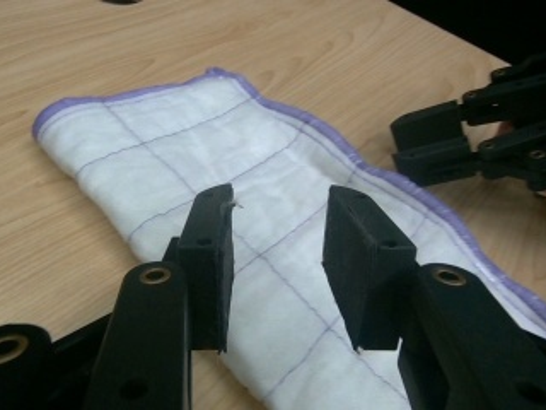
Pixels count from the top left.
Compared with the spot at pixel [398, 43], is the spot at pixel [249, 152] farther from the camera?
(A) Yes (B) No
B

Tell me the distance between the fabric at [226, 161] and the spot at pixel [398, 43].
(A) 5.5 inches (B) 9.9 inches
B

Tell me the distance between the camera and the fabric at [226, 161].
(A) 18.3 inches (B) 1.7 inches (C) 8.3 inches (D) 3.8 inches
C

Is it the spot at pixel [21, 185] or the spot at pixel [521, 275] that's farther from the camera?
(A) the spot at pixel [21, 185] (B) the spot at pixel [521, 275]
B

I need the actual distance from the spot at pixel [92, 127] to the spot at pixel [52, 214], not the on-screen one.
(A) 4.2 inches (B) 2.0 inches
B

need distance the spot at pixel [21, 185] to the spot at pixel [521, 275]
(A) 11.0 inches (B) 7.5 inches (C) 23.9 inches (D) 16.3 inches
A

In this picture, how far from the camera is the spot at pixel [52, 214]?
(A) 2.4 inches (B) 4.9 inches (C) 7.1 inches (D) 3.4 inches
C

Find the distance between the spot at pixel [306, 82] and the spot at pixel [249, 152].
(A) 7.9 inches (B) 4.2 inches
B

